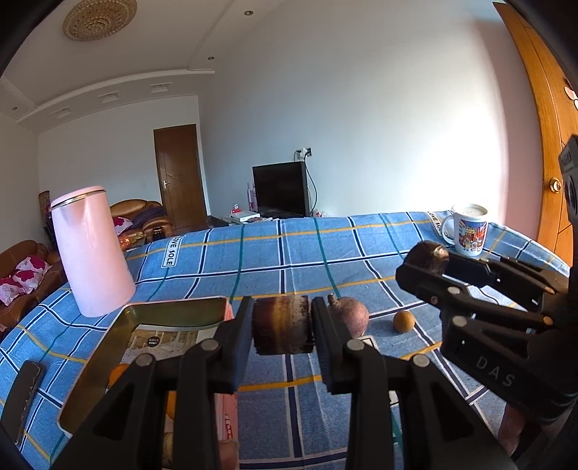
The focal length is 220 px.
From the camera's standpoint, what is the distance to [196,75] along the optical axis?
2.68 meters

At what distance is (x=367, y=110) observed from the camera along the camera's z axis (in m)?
1.14

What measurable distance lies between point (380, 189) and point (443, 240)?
0.97 metres

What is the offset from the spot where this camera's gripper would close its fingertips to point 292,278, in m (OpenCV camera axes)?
(0.016, 0.017, 0.232)

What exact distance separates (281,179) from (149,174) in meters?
3.06

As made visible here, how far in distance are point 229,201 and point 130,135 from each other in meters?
2.42

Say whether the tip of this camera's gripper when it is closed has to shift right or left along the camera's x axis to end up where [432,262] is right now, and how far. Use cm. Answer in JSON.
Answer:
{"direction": "right", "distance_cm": 9.7}

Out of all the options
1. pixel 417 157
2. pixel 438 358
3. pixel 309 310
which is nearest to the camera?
pixel 309 310

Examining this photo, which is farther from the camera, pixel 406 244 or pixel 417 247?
pixel 406 244

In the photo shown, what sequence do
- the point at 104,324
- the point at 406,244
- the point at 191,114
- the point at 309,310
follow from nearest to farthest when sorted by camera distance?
the point at 309,310
the point at 104,324
the point at 406,244
the point at 191,114

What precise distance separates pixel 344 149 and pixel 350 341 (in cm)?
156.9

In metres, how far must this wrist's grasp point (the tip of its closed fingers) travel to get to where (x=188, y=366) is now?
0.07

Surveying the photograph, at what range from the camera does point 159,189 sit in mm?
3639

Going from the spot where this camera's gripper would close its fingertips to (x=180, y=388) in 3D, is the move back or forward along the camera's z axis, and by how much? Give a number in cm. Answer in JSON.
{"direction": "back", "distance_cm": 7.8}

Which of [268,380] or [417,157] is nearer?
[268,380]

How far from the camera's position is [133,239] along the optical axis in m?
2.30

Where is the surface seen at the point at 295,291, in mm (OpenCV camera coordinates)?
(19, 66, 322)

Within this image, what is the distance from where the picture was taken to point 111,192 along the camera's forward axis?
9.919 feet

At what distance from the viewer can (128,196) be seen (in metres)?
3.25

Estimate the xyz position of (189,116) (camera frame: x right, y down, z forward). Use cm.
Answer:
(-187.5, -263.2, 358.6)

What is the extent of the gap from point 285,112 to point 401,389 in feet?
6.99

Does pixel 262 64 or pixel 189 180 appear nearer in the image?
pixel 262 64

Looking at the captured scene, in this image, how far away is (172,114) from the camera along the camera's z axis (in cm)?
335.6

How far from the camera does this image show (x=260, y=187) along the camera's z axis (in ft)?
7.00

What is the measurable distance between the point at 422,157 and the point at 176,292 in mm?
1296

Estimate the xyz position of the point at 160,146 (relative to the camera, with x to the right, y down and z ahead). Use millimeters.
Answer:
(-2334, -1935, 3447)

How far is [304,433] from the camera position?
4.86 inches
